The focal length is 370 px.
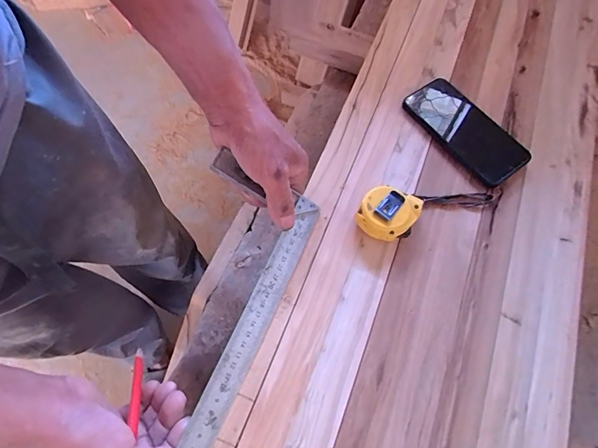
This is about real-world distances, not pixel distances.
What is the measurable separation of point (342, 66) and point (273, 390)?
1.722 ft

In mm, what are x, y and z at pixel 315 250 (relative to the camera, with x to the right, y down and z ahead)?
(18, 28, 394)

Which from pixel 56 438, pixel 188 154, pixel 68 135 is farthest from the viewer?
pixel 188 154

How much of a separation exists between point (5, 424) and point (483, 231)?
44.7 cm

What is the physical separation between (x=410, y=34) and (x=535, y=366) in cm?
47.3

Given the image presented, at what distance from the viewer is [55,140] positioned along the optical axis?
0.414 meters

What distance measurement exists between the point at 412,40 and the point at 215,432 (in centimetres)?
56.3

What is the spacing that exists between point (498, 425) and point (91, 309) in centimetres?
75.8

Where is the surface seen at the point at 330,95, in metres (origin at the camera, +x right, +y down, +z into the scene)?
(0.053, -0.215, 0.620)

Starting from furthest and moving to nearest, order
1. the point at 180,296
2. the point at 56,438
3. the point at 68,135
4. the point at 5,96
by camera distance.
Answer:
the point at 180,296
the point at 68,135
the point at 5,96
the point at 56,438

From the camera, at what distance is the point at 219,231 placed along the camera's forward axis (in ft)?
4.112

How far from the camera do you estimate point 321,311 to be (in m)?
0.368

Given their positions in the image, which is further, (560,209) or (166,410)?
(560,209)

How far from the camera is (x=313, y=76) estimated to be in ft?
4.956

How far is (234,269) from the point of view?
0.480 m

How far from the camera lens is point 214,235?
1.244m

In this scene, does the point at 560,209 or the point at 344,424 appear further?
the point at 560,209

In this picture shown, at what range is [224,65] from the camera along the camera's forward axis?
0.328m

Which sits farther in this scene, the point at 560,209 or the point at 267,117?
the point at 560,209

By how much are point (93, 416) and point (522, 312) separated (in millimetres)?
391

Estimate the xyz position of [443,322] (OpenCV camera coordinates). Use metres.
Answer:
(0.144, 0.098, 0.368)

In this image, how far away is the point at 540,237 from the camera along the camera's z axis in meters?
0.412

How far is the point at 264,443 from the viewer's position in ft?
1.044
